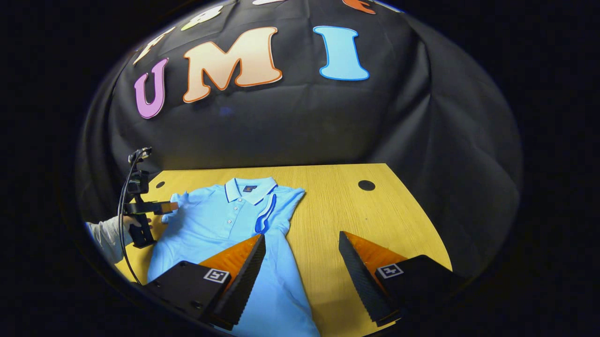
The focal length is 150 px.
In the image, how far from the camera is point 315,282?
192 mm

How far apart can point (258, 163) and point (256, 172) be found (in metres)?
0.040

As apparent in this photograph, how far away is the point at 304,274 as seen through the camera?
0.208m

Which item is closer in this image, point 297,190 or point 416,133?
point 297,190

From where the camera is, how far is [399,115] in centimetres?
45.6

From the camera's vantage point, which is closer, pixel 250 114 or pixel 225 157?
pixel 250 114

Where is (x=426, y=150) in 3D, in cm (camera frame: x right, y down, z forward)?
(61.0, -12.1, 51.9)

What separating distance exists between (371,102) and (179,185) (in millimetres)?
802

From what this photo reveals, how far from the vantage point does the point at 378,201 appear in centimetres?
36.0

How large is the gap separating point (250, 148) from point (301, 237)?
36.8cm

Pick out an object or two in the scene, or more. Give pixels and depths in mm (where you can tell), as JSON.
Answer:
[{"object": "shirt", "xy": [220, 229], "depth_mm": 293}, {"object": "cable", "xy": [123, 210]}, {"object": "white sleeve", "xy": [105, 236]}, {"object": "table", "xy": [337, 206], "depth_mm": 360}]

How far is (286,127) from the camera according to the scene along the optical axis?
18.06 inches

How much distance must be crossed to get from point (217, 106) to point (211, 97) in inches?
1.86

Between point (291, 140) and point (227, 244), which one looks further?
point (291, 140)

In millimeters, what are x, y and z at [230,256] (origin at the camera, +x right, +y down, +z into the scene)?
(-55, 75, 90)

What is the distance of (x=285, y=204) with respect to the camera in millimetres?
358

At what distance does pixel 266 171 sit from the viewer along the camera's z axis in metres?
0.517

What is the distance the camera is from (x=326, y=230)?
11.71 inches
